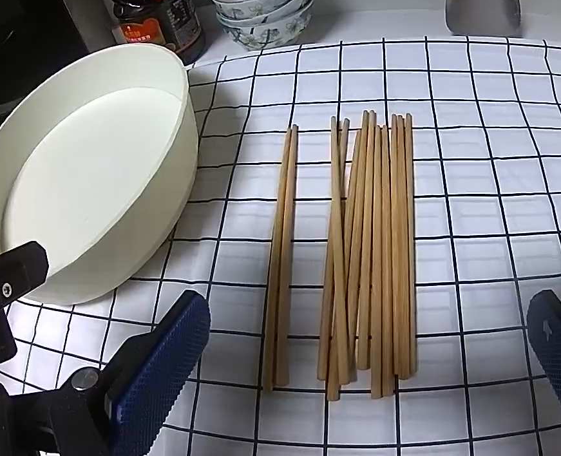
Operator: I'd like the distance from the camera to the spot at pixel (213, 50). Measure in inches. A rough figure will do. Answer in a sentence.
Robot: The distance from the camera to the spot at pixel (213, 50) is 19 in.
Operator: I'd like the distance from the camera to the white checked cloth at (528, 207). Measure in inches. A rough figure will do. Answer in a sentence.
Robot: The distance from the camera to the white checked cloth at (528, 207) is 11 in.
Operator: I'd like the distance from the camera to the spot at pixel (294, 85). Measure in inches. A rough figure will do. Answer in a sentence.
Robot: The distance from the camera to the spot at pixel (294, 85) is 16 in.
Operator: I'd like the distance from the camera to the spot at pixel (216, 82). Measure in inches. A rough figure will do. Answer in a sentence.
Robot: The distance from the camera to the spot at pixel (216, 82) is 17 in.
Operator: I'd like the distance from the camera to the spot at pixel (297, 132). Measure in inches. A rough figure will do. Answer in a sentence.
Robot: The distance from the camera to the spot at pixel (297, 132) is 15 in.
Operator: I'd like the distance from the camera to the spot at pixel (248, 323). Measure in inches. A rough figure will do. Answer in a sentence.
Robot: The distance from the camera to the spot at pixel (248, 323) is 11 in.
